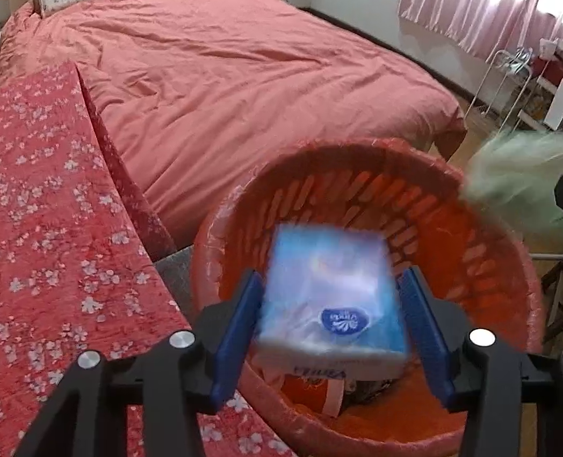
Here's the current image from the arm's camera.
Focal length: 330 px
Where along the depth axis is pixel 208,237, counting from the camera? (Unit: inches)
8.4
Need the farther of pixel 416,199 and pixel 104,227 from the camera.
pixel 416,199
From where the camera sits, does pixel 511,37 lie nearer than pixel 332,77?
No.
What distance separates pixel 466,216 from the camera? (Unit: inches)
11.0
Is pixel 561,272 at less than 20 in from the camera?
No.
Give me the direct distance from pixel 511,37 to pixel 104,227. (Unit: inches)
87.2
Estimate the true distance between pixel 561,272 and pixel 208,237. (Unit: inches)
50.3
